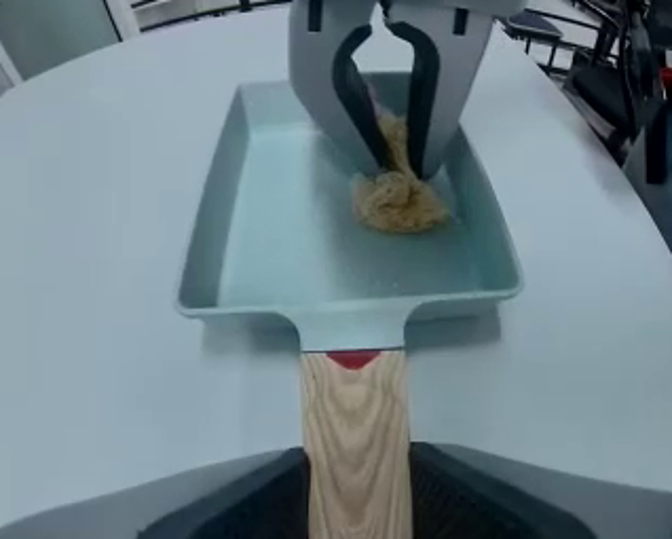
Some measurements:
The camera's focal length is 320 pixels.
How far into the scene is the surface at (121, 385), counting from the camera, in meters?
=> 0.148 meters
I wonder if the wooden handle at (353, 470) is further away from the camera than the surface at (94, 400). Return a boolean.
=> False
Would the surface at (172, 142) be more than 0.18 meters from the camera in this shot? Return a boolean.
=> True
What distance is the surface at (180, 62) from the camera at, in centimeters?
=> 33.8 centimeters
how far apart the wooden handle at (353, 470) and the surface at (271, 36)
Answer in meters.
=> 0.455 meters
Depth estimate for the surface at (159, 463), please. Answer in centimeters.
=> 12.6 centimeters
